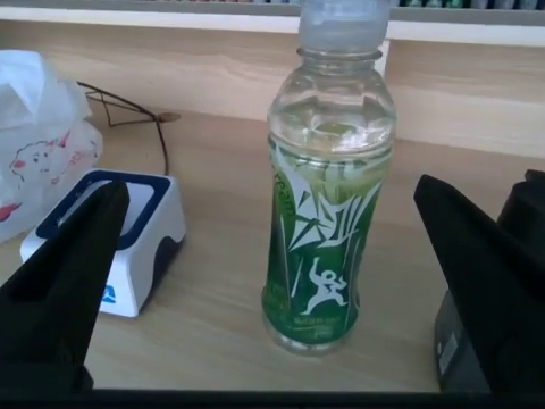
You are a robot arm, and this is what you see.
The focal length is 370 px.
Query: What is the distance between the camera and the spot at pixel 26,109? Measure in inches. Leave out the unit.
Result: 19.6
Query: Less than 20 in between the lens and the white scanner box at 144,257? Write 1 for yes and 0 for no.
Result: 1
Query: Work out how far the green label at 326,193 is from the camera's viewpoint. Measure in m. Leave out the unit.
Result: 0.183
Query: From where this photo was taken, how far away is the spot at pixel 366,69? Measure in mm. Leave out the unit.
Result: 166
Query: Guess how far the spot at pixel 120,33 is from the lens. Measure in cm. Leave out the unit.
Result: 59.4
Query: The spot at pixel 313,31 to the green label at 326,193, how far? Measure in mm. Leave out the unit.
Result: 73
